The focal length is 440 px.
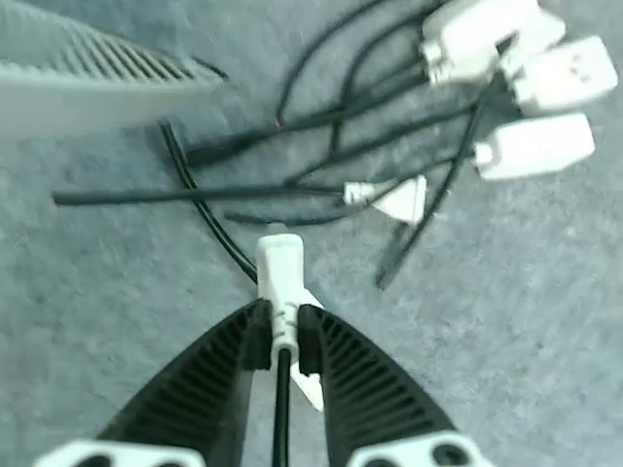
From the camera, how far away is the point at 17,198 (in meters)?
0.20

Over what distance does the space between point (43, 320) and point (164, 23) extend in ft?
0.49

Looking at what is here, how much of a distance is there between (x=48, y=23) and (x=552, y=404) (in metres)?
0.25

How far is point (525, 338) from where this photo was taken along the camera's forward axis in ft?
0.72

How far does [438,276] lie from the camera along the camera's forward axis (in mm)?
219

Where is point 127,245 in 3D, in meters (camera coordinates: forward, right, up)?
(0.200, -0.089, -0.005)

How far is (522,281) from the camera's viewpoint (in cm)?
22.5

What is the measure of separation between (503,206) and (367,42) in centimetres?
11.2

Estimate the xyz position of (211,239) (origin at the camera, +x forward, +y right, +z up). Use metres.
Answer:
(0.206, -0.052, -0.003)

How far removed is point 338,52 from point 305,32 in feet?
0.06

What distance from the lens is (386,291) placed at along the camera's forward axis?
215 mm

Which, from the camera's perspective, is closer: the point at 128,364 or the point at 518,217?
the point at 128,364

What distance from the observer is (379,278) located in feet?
0.71

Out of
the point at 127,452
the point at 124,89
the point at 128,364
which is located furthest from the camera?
the point at 128,364

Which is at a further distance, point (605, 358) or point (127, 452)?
point (605, 358)

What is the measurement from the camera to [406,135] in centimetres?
21.9

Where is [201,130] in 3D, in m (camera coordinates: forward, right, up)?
(0.211, -0.059, 0.050)

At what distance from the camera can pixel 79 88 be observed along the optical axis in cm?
9.4

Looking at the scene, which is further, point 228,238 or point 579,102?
point 579,102

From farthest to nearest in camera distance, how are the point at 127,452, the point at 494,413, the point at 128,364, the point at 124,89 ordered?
the point at 494,413
the point at 128,364
the point at 124,89
the point at 127,452

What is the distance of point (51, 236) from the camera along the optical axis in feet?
0.64

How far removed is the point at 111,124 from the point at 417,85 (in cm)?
16.4

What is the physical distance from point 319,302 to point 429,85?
0.418 ft
